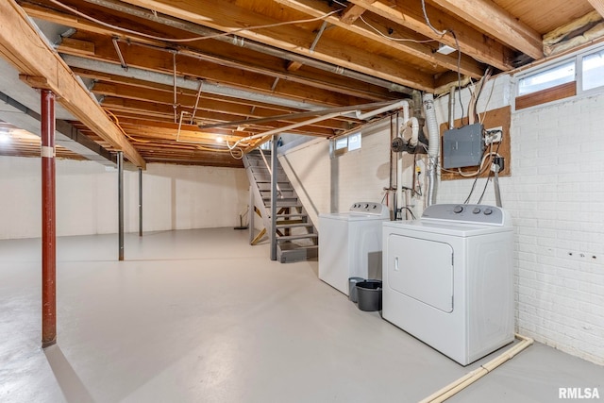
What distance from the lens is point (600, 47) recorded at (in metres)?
1.82

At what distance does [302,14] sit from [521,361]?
9.34 ft

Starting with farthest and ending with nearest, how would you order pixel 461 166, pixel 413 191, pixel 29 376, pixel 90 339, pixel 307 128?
pixel 307 128, pixel 413 191, pixel 461 166, pixel 90 339, pixel 29 376

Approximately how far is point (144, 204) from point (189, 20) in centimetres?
738

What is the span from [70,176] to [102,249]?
301 cm

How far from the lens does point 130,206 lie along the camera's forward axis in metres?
7.69

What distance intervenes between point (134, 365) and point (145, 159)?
22.7 feet

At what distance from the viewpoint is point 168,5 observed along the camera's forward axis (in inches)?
60.9

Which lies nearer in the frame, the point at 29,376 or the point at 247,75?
the point at 29,376

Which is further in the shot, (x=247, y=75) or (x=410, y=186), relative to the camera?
(x=410, y=186)

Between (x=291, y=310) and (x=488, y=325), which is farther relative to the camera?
(x=291, y=310)

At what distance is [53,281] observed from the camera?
210 cm

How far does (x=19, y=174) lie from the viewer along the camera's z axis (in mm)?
6531

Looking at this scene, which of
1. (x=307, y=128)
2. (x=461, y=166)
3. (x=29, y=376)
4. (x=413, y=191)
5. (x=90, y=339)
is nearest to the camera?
(x=29, y=376)

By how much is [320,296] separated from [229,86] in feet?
7.94

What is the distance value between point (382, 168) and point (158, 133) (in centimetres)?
371

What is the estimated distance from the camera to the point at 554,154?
2016 mm

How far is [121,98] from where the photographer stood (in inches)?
128

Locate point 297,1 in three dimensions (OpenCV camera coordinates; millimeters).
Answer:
(-24, -1132, 1530)

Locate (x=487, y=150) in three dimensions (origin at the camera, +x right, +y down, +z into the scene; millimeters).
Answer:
(1655, -455, 2414)

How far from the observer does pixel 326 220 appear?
3.50 metres

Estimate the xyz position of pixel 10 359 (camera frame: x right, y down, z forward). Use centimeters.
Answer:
(-202, 109, 187)

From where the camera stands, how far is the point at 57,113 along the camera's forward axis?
123 inches
